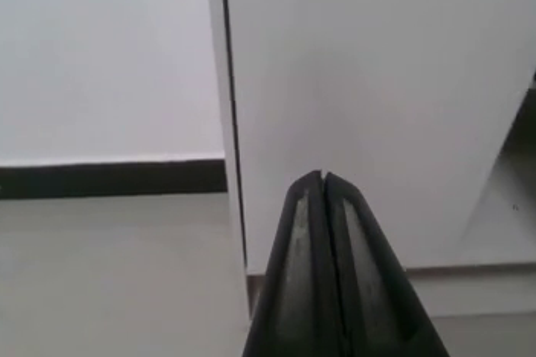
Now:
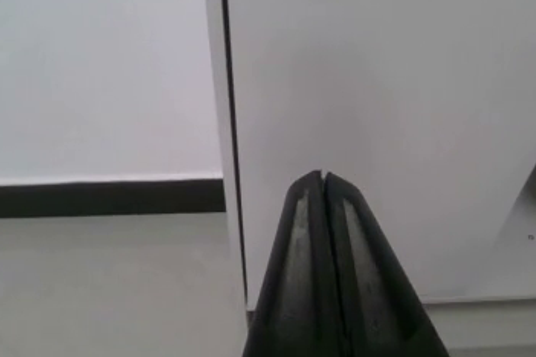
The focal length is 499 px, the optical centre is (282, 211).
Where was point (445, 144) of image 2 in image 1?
[427, 106]
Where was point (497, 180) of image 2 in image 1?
[476, 142]
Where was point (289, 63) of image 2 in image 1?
[283, 28]
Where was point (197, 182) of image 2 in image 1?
[200, 162]
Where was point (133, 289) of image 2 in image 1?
[138, 264]
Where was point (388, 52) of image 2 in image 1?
[372, 18]
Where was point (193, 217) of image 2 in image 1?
[194, 197]
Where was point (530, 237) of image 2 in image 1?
[514, 207]
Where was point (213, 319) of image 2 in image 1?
[214, 291]
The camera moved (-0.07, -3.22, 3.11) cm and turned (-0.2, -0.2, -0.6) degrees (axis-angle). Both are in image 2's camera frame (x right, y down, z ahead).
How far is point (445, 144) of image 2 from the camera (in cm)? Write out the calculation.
Same point in image 1: (427, 106)
Lens distortion: small
Corrected for the turn = (427, 106) rotated by (0.2, 0.2, 0.6) degrees = (430, 106)
Disparity in y = 106 - 144 = -38 px
Pixels from centre = 106 - 211 = -105 px
Depth = (focal length × move down - pixels from centre × move ahead) / disparity = (499 × (-3.22) - (-105) × 3.11) / (-38) = (-1606.78 - (-326.55)) / (-38) = -1280.23 / (-38) = 33.7 cm
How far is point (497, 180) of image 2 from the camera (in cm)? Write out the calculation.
Same point in image 1: (476, 142)
Lens distortion: small
Corrected for the turn = (476, 142) rotated by (0.2, 0.2, 0.6) degrees = (479, 142)
Disparity in y = 142 - 180 = -38 px
Pixels from centre = 142 - 211 = -69 px
Depth = (focal length × move down - pixels from centre × move ahead) / disparity = (499 × (-3.22) - (-69) × 3.11) / (-38) = (-1606.78 - (-214.59)) / (-38) = -1392.19 / (-38) = 36.6 cm
